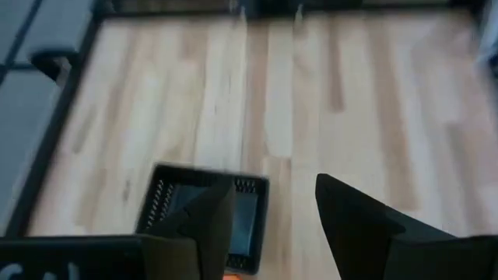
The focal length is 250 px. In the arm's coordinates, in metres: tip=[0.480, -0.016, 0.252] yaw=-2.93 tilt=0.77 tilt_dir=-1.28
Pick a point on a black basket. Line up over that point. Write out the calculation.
Black basket: pixel (246, 218)
Going straight down, the gripper lands at: (274, 234)
Error right in the image ≈ -0.040 m
Error up in the image ≈ 0.021 m
Image right, in the arm's axes = (cos(yaw), sin(yaw)) = (cos(-2.93), sin(-2.93)) = (-0.978, -0.210)
Image up, in the arm's axes = (-sin(yaw), cos(yaw)) = (0.210, -0.978)
Move = error right * image right + error up * image up = -0.040 * (-0.978, -0.210) + 0.021 * (0.210, -0.978) = (0.044, -0.012) m
Target = tip + move = (0.480, -0.016) + (0.044, -0.012) = (0.524, -0.028) m
Distance to move = sqrt(0.044^2 + (-0.012)^2) = 0.046 m
Lined up to begin with (within 0.02 m)? 0.046 >= 0.02, so no
